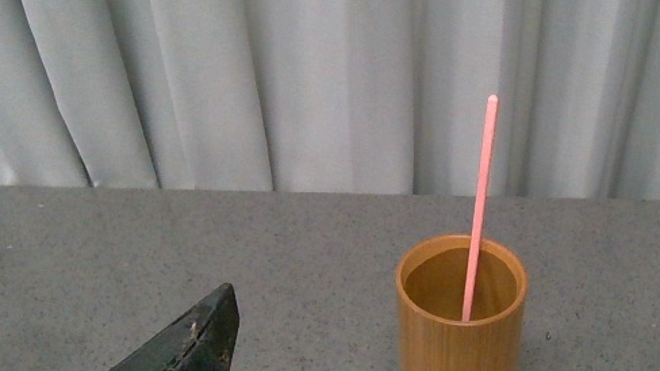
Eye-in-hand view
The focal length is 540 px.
(1) how far in front of the tool tip is the smooth orange-brown bamboo cylinder holder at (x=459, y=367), along the approach
Report lengths in meters. Digits only.
Solution: 0.143
(2) Do I correct left or right to get aligned with the smooth orange-brown bamboo cylinder holder?
Solution: right
